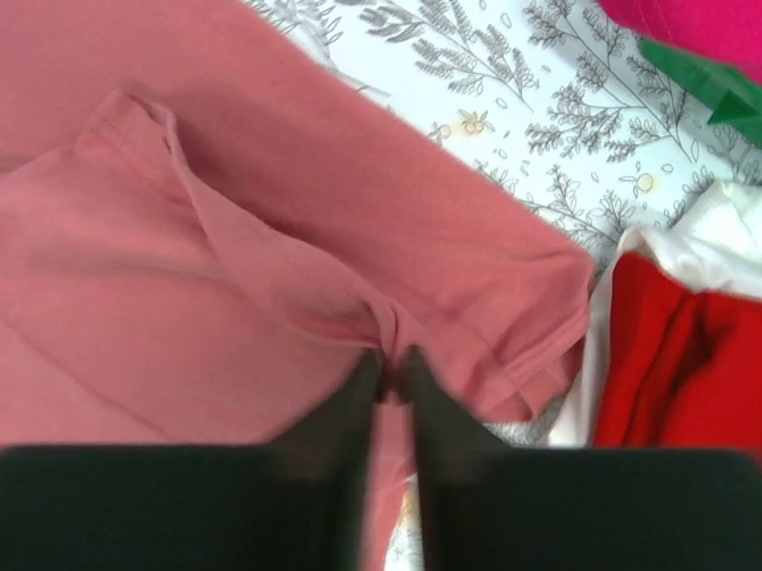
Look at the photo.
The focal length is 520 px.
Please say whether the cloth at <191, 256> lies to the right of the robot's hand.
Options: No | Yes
No
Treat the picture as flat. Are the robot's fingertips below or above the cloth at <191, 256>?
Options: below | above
below
